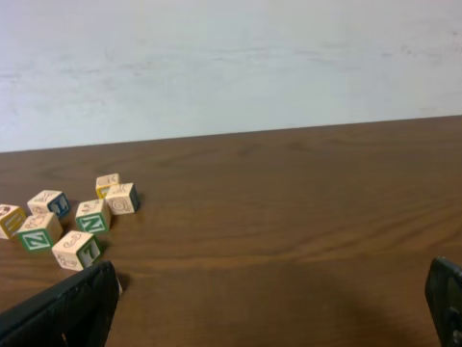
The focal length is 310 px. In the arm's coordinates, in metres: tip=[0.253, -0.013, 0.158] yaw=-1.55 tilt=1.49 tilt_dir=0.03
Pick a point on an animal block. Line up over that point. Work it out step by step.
Animal block: at (2, 221)
Where the gripper would land: below the picture
Gap right in the picture: about -0.325 m
Gap up in the picture: about 0.222 m
Picture right, in the arm's axes = (cos(yaw), sin(yaw)) = (cos(-1.55), sin(-1.55)) = (0.021, -1.000)
Picture up, in the arm's axes = (-sin(yaw), cos(yaw)) = (1.000, 0.021)
Move = gap right * picture right + gap up * picture up = -0.325 * (0.021, -1.000) + 0.222 * (1.000, 0.021) = (0.215, 0.330) m
New position = tip + move = (0.253, -0.013) + (0.215, 0.330) = (0.468, 0.317) m
Distance to move = sqrt(0.215^2 + 0.330^2) = 0.394 m
Lined up already (within 0.02 m)? 0.394 >= 0.02, so no
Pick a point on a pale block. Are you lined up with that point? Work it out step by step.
Pale block: at (121, 197)
Where the gripper would land: below the picture
Gap right in the picture: about -0.195 m
Gap up in the picture: about 0.259 m
Picture right, in the arm's axes = (cos(yaw), sin(yaw)) = (cos(-1.55), sin(-1.55)) = (0.021, -1.000)
Picture up, in the arm's axes = (-sin(yaw), cos(yaw)) = (1.000, 0.021)
Move = gap right * picture right + gap up * picture up = -0.195 * (0.021, -1.000) + 0.259 * (1.000, 0.021) = (0.255, 0.200) m
New position = tip + move = (0.253, -0.013) + (0.255, 0.200) = (0.508, 0.187) m
Distance to move = sqrt(0.255^2 + 0.200^2) = 0.324 m
Lined up (within 0.02 m)? 0.324 >= 0.02, so no
